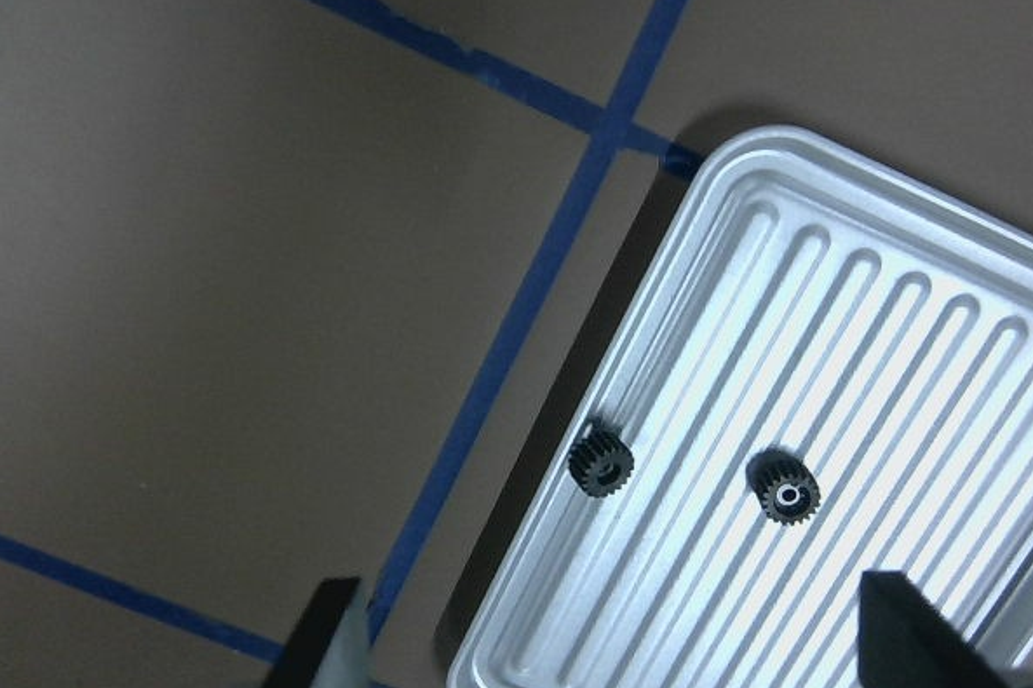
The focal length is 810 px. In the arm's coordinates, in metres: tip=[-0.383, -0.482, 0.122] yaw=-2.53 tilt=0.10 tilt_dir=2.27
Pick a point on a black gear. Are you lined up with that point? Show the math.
Black gear: pixel (600, 462)
Where the gripper would land: (577, 383)
Gap right in the picture ≈ 0.006 m
Gap up in the picture ≈ -0.023 m
Picture right, in the arm's axes = (cos(yaw), sin(yaw)) = (cos(-2.53), sin(-2.53)) = (-0.819, -0.574)
Picture up, in the arm's axes = (-sin(yaw), cos(yaw)) = (0.574, -0.819)
Move = gap right · picture right + gap up · picture up = 0.006 · (-0.819, -0.574) + (-0.023) · (0.574, -0.819) = (-0.018, 0.015) m
Goal = tip + move = (-0.383, -0.482) + (-0.018, 0.015) = (-0.401, -0.467) m
Length of the move = √((-0.018)² + 0.015²) = 0.023 m
Lined up (within 0.02 m)? 0.023 ≥ 0.02, so no
